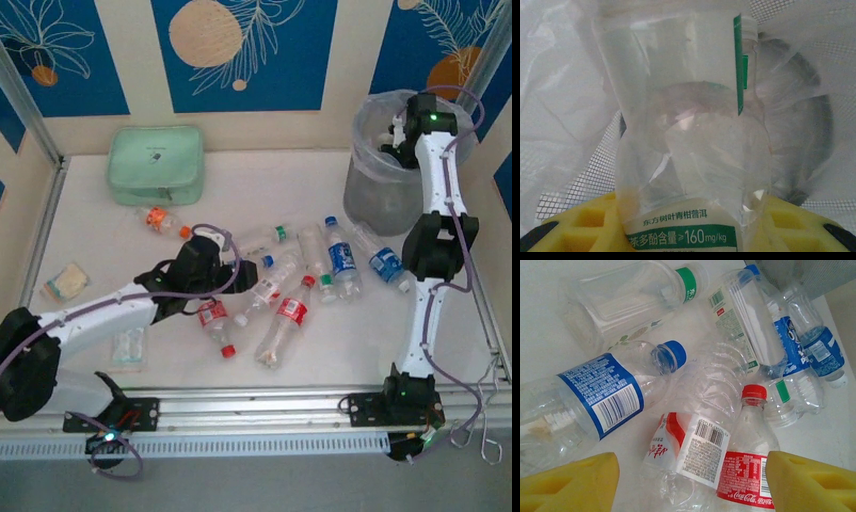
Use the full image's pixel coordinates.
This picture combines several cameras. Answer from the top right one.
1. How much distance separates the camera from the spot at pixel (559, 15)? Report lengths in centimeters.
Approximately 23.7 centimeters.
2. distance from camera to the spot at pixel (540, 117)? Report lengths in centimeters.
Maybe 25.0 centimeters.
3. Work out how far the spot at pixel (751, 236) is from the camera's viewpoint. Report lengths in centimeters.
It's 5.9 centimeters away.
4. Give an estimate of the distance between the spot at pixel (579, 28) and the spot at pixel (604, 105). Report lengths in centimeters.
approx 9.3 centimeters
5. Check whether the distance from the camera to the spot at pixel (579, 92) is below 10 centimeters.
No.
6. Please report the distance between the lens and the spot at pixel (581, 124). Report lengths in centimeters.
The depth is 24.7 centimeters.
